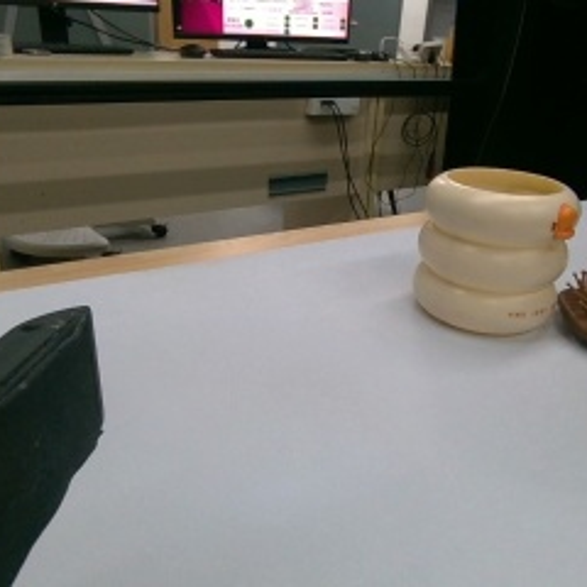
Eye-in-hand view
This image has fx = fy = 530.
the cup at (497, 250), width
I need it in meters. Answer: 0.098 meters
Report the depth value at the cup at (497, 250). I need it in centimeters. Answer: 34.2 centimeters
